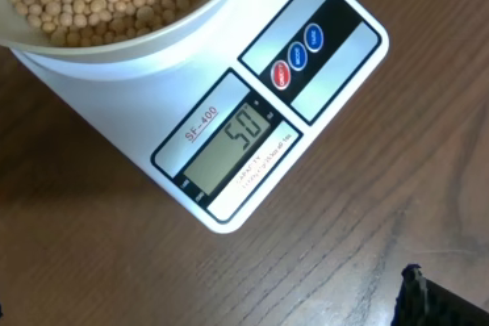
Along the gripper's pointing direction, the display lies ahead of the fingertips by fifteen centimetres.
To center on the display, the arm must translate right.
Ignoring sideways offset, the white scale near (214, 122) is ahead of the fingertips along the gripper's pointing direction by fifteen centimetres.
